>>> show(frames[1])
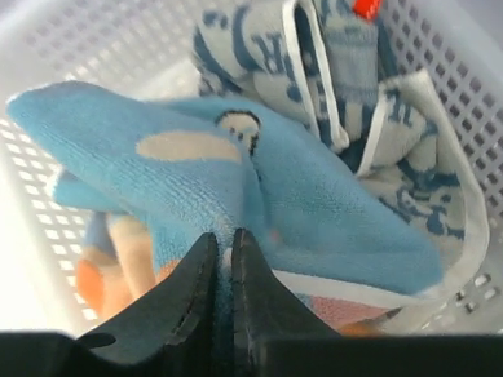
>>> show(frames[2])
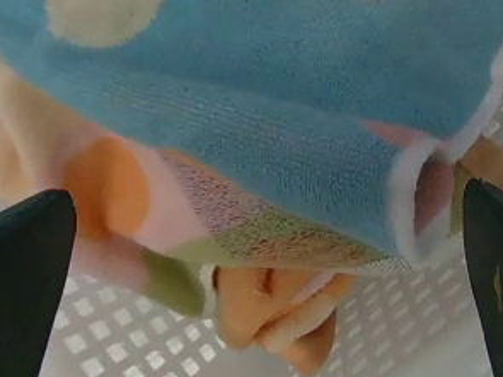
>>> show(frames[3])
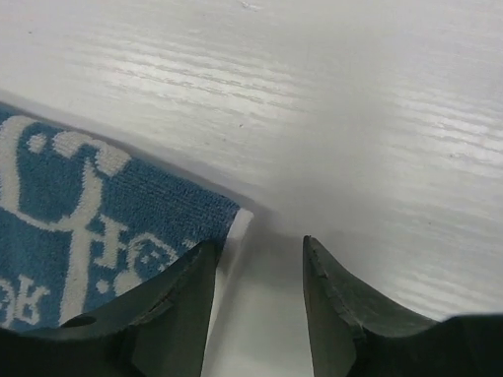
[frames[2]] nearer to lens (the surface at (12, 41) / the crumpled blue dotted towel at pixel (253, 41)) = the crumpled blue dotted towel at pixel (253, 41)
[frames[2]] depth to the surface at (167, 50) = 19.5 cm
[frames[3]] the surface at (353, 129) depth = 14.9 cm
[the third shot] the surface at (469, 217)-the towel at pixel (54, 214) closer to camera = the surface at (469, 217)
